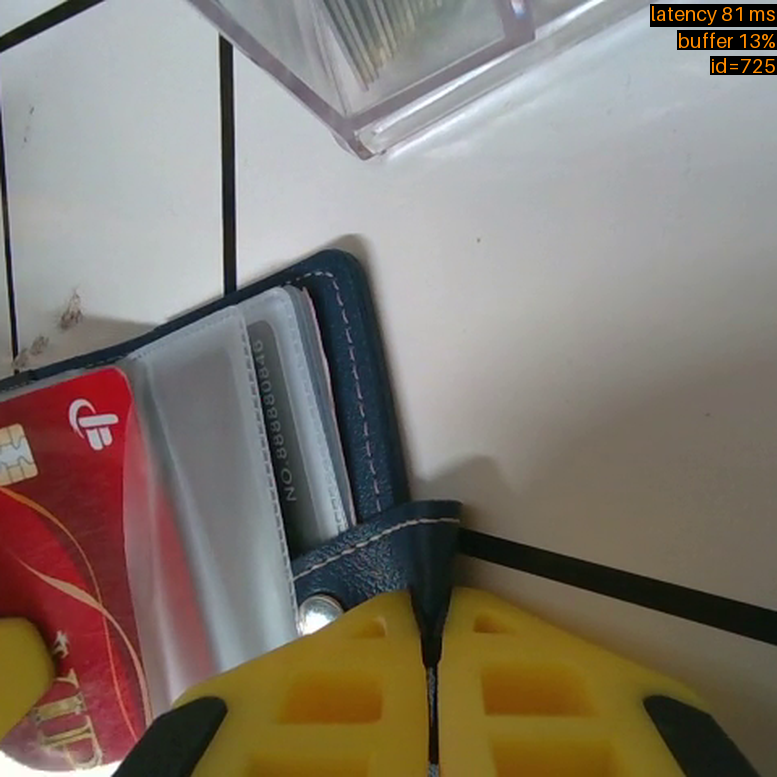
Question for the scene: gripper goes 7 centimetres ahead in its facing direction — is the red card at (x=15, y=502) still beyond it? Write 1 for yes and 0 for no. 0
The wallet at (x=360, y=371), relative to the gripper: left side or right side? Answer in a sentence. I'd say left.
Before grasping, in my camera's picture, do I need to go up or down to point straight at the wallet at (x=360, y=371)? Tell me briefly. Up, in the camera frame.
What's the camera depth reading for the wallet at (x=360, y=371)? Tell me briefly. About 9.8 centimetres.
